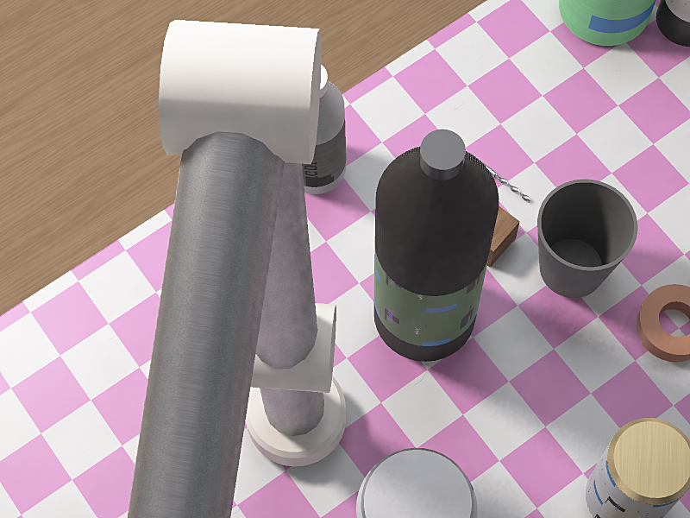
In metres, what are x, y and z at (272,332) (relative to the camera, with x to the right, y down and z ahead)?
(-0.047, 0.048, 0.924)

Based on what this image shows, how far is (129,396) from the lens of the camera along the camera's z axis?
1207 mm

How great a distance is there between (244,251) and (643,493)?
503 mm

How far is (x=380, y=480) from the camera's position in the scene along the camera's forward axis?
40.67 inches

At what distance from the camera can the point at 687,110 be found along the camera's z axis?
51.35 inches

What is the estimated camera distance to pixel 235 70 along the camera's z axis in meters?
0.644

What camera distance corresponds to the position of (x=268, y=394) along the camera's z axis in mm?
1071

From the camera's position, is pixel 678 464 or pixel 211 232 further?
pixel 678 464

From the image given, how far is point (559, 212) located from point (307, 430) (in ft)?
0.923

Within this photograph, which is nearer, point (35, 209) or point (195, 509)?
point (195, 509)

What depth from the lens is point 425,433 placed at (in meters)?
1.191

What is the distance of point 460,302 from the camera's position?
1.101 m

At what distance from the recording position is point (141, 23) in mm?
2230

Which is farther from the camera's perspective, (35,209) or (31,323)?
(35,209)

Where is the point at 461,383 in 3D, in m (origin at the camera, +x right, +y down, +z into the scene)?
(0.098, 0.105, 1.208)

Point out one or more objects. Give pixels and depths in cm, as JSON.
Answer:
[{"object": "bottle", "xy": [432, 246], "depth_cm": 99.6}]

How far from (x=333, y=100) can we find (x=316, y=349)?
260 mm

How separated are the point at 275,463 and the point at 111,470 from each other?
5.35 inches
